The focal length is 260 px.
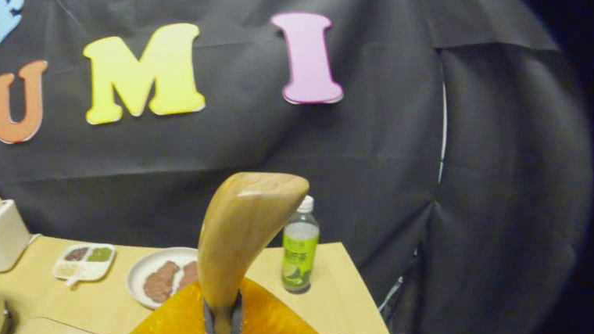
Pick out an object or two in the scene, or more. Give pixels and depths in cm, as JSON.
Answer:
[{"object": "green bottle", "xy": [300, 252], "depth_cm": 40.8}, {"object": "wooden spoon", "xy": [247, 226], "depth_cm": 8.7}, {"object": "small divided tray", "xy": [84, 262], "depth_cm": 39.5}]

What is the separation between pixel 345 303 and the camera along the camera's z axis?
1.326 feet

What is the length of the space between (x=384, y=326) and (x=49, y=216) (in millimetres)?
1023

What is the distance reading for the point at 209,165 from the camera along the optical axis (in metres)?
0.647

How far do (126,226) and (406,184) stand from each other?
35.90 inches

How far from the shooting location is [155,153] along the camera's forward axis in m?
0.607

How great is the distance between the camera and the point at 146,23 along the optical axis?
52.0cm

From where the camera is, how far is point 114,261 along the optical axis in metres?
0.444

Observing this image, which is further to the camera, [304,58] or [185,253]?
[304,58]

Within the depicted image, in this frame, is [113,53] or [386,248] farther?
[386,248]

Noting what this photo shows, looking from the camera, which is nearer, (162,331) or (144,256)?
(162,331)

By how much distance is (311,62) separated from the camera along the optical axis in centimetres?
65.2

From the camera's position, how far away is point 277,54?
0.631 metres

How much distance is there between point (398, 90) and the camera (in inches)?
27.98

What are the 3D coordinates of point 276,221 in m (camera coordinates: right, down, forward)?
(-0.007, 0.023, 0.090)

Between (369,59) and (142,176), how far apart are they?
78.2 centimetres

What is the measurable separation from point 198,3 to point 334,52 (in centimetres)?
42.4

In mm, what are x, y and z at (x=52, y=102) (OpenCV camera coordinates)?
(-706, -251, 458)
